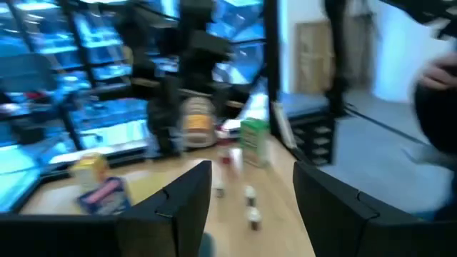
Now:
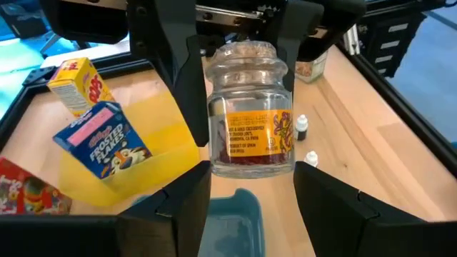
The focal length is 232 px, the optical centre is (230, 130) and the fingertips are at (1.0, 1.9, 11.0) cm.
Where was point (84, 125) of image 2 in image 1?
[99, 190]
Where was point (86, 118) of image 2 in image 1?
[100, 186]
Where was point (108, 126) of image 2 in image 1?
[116, 191]
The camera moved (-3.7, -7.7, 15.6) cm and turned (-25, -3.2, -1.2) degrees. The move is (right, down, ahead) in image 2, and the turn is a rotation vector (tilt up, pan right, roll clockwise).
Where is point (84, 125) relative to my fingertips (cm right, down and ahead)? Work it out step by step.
In image 1: (99, 190)
Lens distortion: small
Corrected for the turn = (99, 190) rotated by (25, 3.2, 1.2) degrees = (117, 84)
Parallax in y = 84 - 125 = -41 px
Pixels from centre = 84 - 130 = -46 px
Depth = (focal length * move down - pixels from centre * move ahead) / parallax = (232 * (-7.7) - (-46) * 15.6) / (-41) = (-1786.4 - (-717.6)) / (-41) = -1068.8 / (-41) = 26.1 cm
Right of the camera ≈ -16.6 cm
Down from the camera ≈ -0.6 cm
From the fingertips = (right, down, depth) - fingertips = (-16.6, -0.6, 26.1) - (1.0, 1.9, 11.0) = (-17.6, -2.5, 15.1) cm
Between the fingers? no
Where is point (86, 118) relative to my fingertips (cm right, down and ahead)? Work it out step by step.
In image 1: (100, 186)
Lens distortion: small
Corrected for the turn = (100, 186) rotated by (25, 3.2, 1.2) degrees = (117, 80)
Parallax in y = 80 - 118 = -38 px
Pixels from centre = 80 - 130 = -50 px
Depth = (focal length * move down - pixels from centre * move ahead) / parallax = (232 * (-7.7) - (-50) * 15.6) / (-38) = (-1786.4 - (-780)) / (-38) = -1006.4 / (-38) = 26.5 cm
Right of the camera ≈ -16.7 cm
Down from the camera ≈ -1.4 cm
From the fingertips = (right, down, depth) - fingertips = (-16.7, -1.4, 26.5) - (1.0, 1.9, 11.0) = (-17.7, -3.3, 15.5) cm
Between the fingers? no
